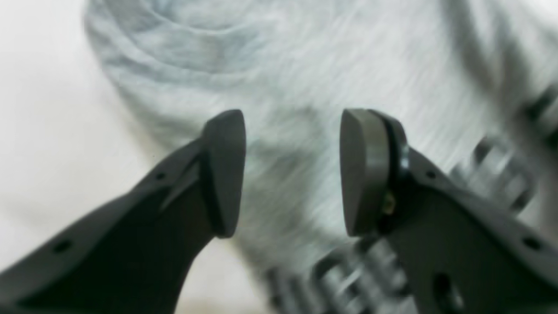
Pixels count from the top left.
camera-to-T-shirt located at (283, 45) distance = 7.1 inches
line length pixel (377, 85) to pixel (286, 290) = 5.4 inches
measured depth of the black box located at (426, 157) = not in frame
